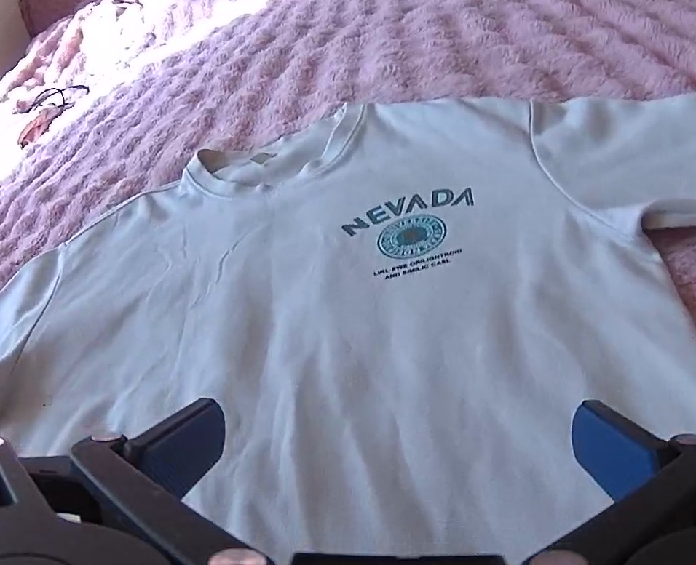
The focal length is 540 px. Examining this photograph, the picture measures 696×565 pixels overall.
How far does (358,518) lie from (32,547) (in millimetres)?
187

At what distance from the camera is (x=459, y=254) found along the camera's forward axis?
1.048 feet

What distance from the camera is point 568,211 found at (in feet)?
1.042

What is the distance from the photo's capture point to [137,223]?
0.503 metres

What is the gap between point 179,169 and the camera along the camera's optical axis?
0.615 meters

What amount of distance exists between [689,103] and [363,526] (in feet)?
1.256

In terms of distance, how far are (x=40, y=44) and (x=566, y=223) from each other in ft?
5.843

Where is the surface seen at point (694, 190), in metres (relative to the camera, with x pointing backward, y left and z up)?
(-0.290, -0.219, 0.059)

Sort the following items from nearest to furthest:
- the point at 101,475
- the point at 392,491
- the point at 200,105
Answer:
the point at 101,475
the point at 392,491
the point at 200,105

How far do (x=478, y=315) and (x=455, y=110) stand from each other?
24.7 cm

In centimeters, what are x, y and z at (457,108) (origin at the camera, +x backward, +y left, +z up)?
(-45.9, -9.6, 15.6)

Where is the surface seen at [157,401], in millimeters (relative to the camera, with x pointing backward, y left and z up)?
(-319, 120, -74)

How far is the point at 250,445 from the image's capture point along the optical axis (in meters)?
0.273

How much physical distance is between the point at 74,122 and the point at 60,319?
754mm

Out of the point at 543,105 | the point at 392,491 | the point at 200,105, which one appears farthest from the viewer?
the point at 200,105

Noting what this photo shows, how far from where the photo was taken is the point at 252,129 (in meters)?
0.628

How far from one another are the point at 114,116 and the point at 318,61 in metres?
0.435

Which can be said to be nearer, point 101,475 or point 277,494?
point 101,475

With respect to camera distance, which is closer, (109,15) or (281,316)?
(281,316)

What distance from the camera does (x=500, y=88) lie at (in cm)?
48.1

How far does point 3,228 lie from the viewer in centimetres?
70.1

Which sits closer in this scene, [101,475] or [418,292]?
[101,475]

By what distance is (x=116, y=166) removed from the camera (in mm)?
707
